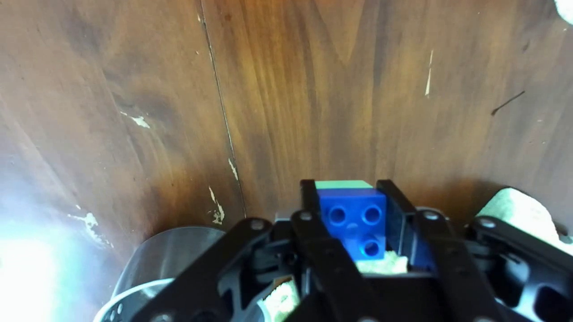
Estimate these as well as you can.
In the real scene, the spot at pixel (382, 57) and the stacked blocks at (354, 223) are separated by 177 mm, point to point.
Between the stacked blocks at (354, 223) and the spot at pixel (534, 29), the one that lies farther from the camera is the spot at pixel (534, 29).
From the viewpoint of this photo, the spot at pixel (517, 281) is 112 mm away.
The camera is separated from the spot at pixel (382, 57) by 271 mm.
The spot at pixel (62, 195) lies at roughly 299 mm from the camera.
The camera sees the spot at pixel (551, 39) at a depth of 282 mm.
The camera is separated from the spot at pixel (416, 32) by 264 mm.
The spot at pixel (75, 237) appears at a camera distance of 325 mm.
